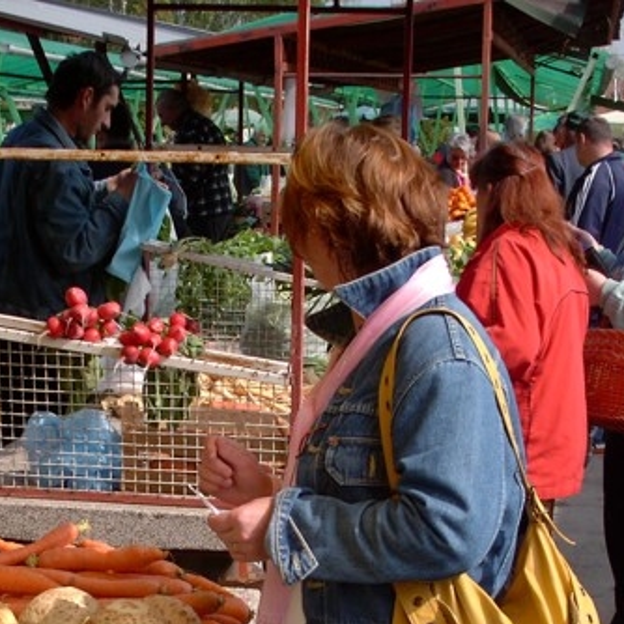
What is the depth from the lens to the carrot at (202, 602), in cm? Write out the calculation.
Edges: (175, 596), (223, 603)
Real size parallel to the image plane: about 11.8 cm
Size in pixels = sqrt((223 - 175)^2 + (603 - 596)^2) = 49 px
Focal length: about 1380 px
Depth = focal length * real size / size in pixels = 1380 * 11.8 / 49 = 332.3 cm
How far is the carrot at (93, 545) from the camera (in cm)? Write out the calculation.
Edges: (78, 542), (114, 549)
Real size parallel to the image plane: about 10.0 cm
Size in pixels = sqrt((114 - 78)^2 + (549 - 542)^2) = 37 px
Depth = focal length * real size / size in pixels = 1380 * 10.0 / 37 = 373.0 cm
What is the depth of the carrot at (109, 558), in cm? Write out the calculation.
Edges: (38, 558), (165, 558)
Real size parallel to the image plane: about 33.7 cm
Size in pixels = 165 - 38 = 127 px
Depth = focal length * real size / size in pixels = 1380 * 33.7 / 127 = 366.2 cm
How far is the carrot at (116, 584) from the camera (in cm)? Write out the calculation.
Edges: (53, 581), (191, 589)
Real size parallel to the image plane: about 34.4 cm
Size in pixels = sqrt((191 - 53)^2 + (589 - 581)^2) = 138 px
Depth = focal length * real size / size in pixels = 1380 * 34.4 / 138 = 344.0 cm
